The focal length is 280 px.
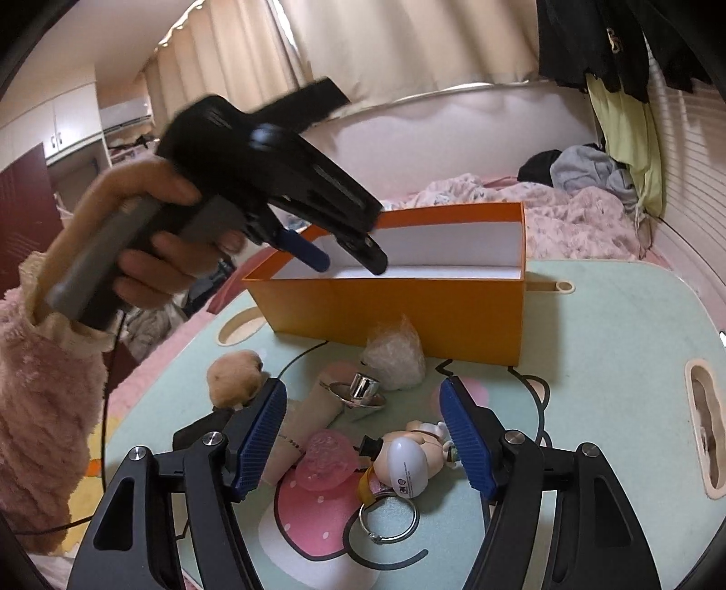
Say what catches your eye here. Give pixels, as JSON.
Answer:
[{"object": "cartoon-printed lap table", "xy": [612, 344]}]

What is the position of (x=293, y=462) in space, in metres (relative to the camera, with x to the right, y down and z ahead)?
(-0.041, 0.092, 0.145)

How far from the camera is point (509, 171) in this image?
116.7cm

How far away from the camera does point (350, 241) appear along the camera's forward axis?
17.6 cm

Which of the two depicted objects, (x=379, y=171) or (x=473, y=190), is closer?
(x=473, y=190)

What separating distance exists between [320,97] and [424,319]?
159 millimetres

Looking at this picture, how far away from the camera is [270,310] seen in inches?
10.46

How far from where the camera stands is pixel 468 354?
176 millimetres

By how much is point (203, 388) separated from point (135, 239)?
189 millimetres

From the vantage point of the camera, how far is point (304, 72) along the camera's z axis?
1.132 metres

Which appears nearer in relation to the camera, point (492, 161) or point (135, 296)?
point (135, 296)

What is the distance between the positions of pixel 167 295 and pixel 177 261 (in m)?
0.021

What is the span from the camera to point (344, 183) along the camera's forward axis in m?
0.135

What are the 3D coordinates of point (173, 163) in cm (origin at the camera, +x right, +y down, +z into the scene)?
(-9.7, -7.4, 10.4)

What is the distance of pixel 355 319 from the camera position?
0.208 meters

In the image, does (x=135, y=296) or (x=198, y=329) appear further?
(x=198, y=329)

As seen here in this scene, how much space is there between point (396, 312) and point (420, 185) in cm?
145.0

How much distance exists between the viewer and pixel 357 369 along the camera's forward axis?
0.687 ft
